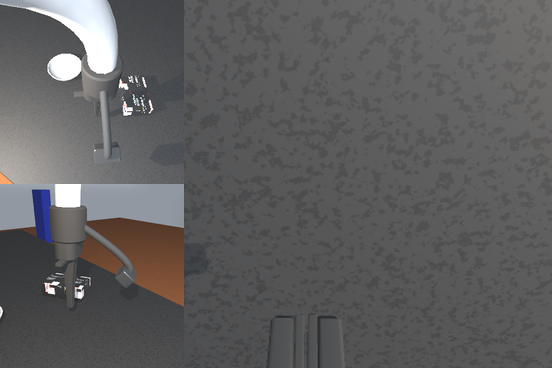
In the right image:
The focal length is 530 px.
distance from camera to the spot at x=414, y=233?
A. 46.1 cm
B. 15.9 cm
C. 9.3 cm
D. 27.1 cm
B
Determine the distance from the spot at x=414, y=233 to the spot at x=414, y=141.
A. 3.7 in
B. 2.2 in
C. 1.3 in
C
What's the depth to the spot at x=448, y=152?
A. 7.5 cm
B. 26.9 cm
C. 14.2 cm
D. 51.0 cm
C
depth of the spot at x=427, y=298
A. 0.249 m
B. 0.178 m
B
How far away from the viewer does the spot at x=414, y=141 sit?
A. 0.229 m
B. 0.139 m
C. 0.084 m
B
